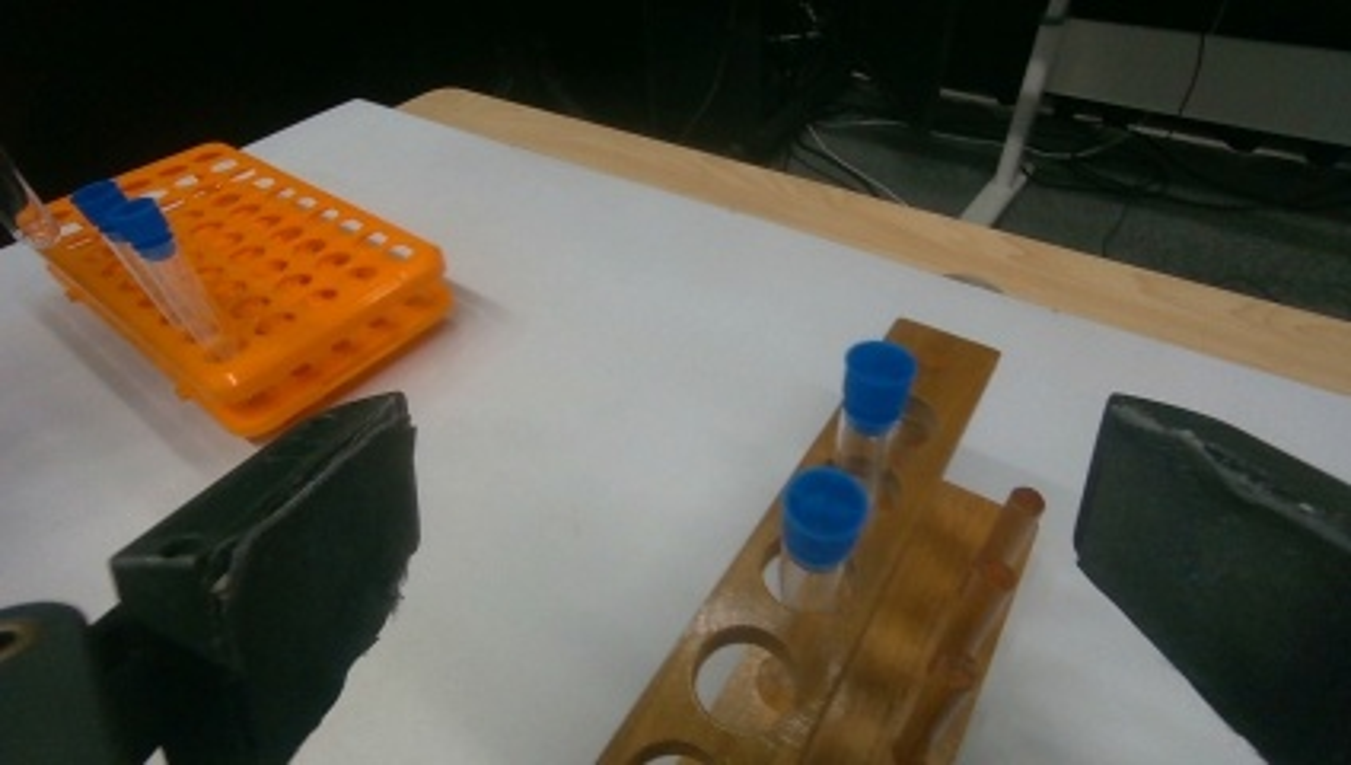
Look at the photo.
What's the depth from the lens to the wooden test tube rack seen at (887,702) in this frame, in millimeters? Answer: approximately 212 mm
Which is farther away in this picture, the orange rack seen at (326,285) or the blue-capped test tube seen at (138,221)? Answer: the orange rack
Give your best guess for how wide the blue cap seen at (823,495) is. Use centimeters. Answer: approximately 1.5 cm
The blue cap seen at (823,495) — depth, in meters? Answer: approximately 0.137 m
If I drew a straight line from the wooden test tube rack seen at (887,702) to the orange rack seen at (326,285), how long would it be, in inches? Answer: approximately 11.8 in
